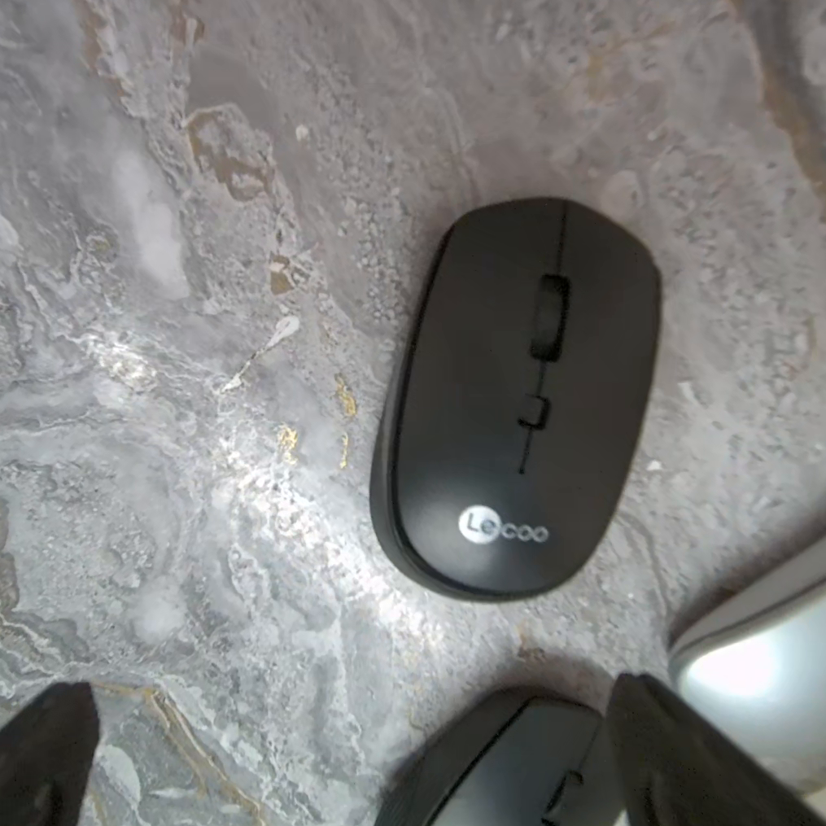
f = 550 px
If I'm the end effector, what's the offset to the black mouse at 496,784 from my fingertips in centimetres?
right: 4.5 / down: 8.8 / forward: 3.5
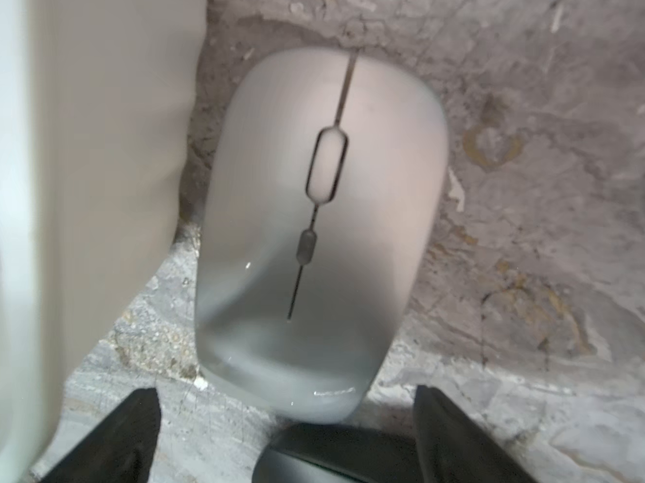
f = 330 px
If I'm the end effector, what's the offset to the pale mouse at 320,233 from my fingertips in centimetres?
right: 0.7 / up: 5.0 / forward: 0.6
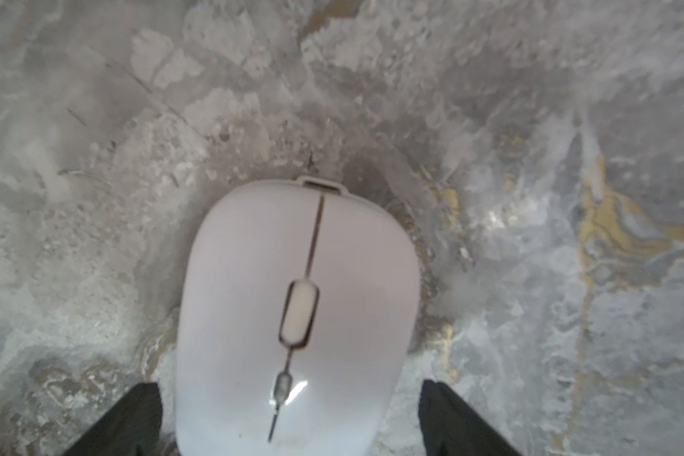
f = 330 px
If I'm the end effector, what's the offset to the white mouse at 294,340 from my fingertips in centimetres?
left: 0.0 / up: 2.8 / back: 0.6
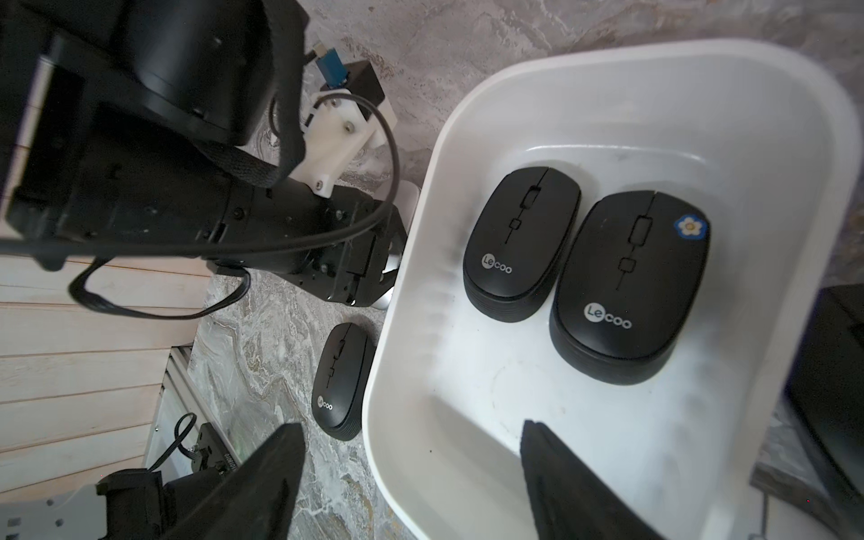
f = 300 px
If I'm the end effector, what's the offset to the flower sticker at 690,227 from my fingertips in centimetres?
right: 13.3 / up: 3.8 / forward: 7.7
